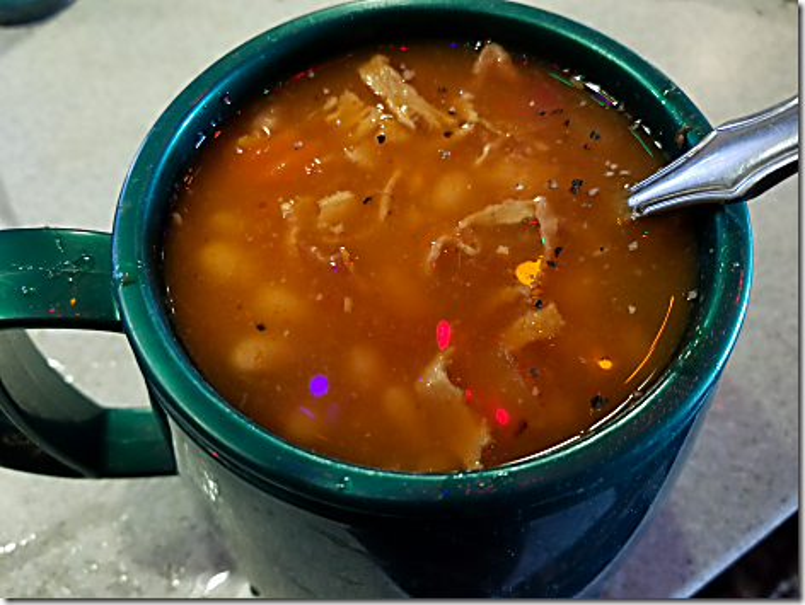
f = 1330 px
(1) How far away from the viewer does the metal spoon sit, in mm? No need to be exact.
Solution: approximately 224mm
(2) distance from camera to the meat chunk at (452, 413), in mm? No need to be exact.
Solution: approximately 216mm
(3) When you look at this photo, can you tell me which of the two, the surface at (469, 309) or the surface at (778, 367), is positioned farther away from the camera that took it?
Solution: the surface at (778, 367)
